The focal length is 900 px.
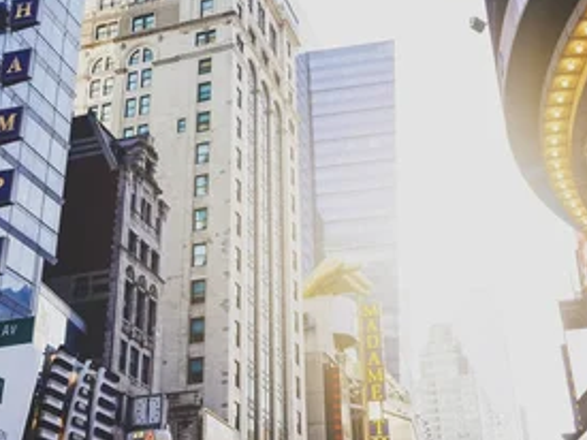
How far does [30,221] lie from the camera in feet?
158

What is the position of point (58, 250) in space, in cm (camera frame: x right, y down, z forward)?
(-1636, 212, 6210)

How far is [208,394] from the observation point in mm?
68126

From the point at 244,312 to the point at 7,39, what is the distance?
1326 inches

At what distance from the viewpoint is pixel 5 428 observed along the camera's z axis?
4252 centimetres

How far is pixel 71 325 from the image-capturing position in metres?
55.4

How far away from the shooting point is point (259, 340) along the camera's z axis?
7700cm

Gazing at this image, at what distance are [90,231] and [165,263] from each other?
14147 mm

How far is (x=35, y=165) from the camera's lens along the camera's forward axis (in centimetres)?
4931

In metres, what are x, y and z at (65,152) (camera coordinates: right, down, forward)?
(-13.66, -4.03, 52.93)

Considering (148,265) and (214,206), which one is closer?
(148,265)

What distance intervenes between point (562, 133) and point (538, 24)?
5987 millimetres

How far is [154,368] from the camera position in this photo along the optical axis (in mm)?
60472

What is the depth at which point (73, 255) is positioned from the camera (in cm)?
6112

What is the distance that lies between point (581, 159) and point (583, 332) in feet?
25.3

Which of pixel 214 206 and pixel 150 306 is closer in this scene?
pixel 150 306

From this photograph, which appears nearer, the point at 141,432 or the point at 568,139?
the point at 568,139

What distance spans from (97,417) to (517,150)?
86.2 ft

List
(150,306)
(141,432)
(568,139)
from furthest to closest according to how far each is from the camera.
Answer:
1. (150,306)
2. (141,432)
3. (568,139)

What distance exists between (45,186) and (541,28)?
30.2 metres

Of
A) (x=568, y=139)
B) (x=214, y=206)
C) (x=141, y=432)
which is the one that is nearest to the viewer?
(x=568, y=139)

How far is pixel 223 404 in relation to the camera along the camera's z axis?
2658 inches

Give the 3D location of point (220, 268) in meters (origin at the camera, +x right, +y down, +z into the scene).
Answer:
(-5.95, 3.86, 73.25)
